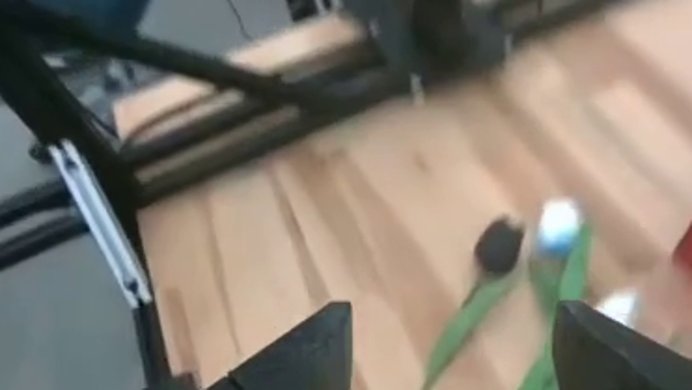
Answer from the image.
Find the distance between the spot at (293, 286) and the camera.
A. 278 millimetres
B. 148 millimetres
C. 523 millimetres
C.
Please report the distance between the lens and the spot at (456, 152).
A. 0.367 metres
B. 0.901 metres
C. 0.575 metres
C.
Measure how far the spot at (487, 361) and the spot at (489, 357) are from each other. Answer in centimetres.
0.3 centimetres.
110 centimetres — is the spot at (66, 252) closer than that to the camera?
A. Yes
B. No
A.
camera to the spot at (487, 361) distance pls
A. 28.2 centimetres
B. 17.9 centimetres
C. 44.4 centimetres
C.
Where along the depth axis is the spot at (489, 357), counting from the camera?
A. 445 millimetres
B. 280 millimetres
A.
